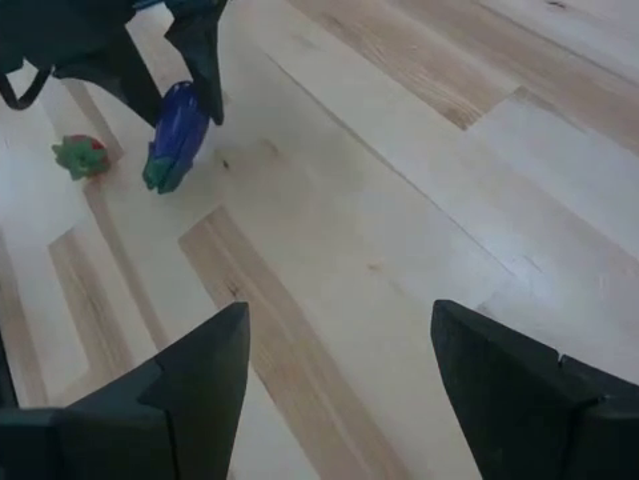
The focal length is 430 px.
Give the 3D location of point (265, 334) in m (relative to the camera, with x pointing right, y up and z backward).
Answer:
(-0.030, -0.053, -0.242)

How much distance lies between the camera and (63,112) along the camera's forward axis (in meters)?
0.381

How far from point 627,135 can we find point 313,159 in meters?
0.173

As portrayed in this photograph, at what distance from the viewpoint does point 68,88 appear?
1.291 feet

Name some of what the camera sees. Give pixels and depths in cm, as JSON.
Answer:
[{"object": "strawberry", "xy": [80, 155], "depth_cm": 31.1}, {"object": "eggplant", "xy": [173, 134], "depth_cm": 27.8}]

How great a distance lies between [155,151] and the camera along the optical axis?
280 millimetres

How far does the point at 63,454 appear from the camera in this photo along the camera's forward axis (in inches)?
1.42

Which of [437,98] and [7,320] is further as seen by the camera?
[7,320]

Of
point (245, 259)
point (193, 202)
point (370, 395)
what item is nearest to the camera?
point (370, 395)

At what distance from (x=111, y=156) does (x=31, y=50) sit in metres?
0.116

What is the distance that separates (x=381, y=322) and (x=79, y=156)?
24.8cm

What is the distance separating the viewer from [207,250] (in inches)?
10.85

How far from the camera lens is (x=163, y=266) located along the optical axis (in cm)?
28.0

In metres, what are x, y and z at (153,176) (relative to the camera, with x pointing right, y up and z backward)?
(-0.109, 0.041, -0.279)

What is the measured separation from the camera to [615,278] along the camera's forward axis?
206mm

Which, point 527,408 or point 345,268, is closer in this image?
point 527,408

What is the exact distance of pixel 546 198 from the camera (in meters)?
0.231

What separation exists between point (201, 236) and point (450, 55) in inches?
7.91
